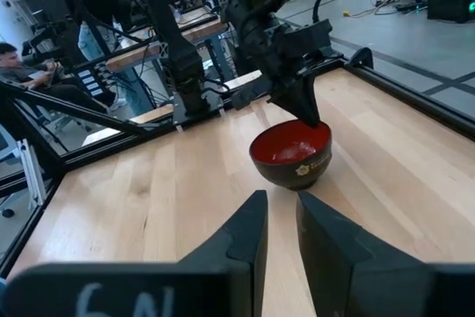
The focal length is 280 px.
The small dark red bowl appears at a camera distance of 43.4 cm.
The breadth of the small dark red bowl is about 10.8 cm.
